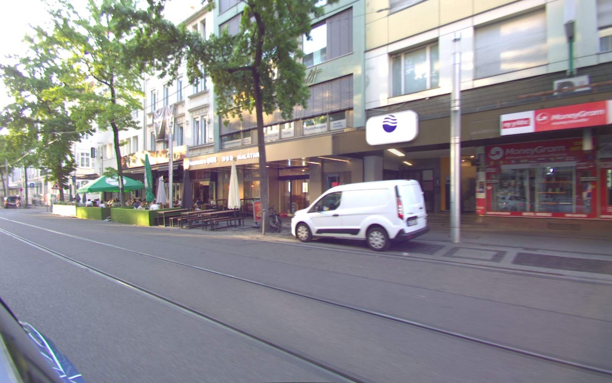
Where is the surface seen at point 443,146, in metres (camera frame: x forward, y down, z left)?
(11.70, -1.57, -5.22)

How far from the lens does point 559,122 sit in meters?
8.10

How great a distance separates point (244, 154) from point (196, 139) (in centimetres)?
963

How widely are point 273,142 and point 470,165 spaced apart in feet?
35.3

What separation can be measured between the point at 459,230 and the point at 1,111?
39202mm

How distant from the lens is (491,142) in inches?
443

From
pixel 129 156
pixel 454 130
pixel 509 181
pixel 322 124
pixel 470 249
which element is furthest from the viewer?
pixel 129 156

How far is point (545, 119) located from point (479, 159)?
3.45 metres

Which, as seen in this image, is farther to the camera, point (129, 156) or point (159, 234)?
point (129, 156)

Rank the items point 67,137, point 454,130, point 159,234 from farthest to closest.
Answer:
point 67,137 > point 159,234 > point 454,130

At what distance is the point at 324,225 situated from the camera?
9582 mm

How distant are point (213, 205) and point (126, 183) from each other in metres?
8.21

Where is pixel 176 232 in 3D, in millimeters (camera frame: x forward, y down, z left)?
(13853, 1784, 5424)

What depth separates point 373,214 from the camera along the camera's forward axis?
8466 millimetres

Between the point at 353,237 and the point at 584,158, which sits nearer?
the point at 353,237

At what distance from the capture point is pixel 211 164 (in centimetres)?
1819

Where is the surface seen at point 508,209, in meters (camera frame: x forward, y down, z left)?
(11.22, 0.65, -7.33)

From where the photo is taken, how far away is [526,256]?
7.23 meters

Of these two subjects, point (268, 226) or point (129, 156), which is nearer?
point (268, 226)

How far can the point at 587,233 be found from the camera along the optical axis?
9.67m

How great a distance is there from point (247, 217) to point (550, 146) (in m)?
14.9

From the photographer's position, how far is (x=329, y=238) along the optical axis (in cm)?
944

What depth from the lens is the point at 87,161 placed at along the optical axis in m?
47.9
